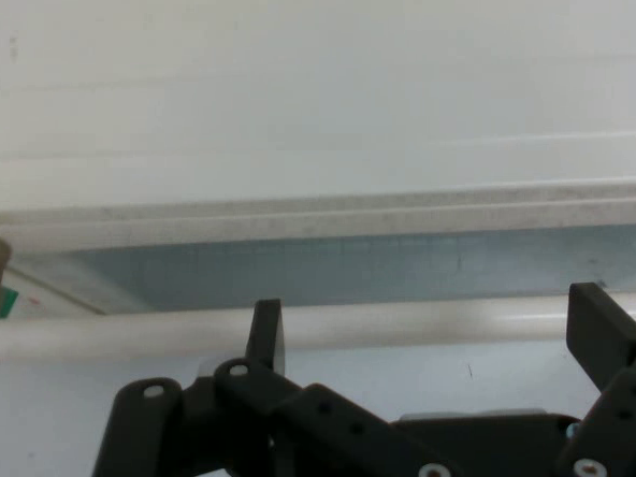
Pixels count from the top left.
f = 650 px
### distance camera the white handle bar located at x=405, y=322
258 millimeters

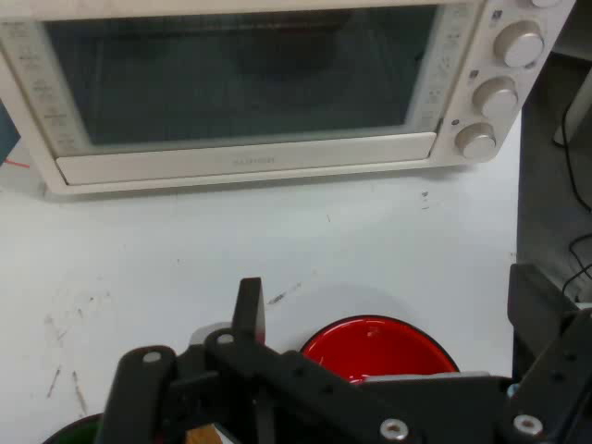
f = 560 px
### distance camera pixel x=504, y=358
555 millimeters

